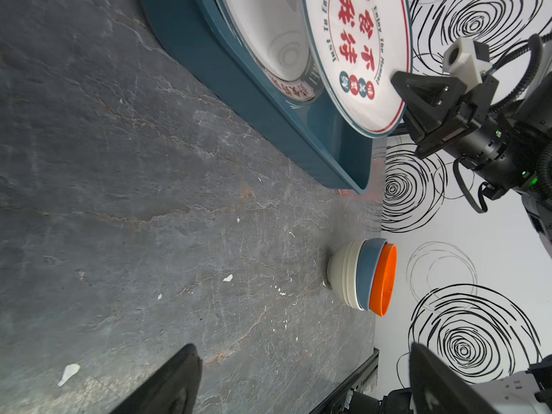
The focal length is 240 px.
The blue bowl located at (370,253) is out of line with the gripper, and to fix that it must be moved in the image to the left.
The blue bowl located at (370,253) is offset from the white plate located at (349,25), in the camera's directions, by 6 cm to the right, 23 cm down and 13 cm forward.
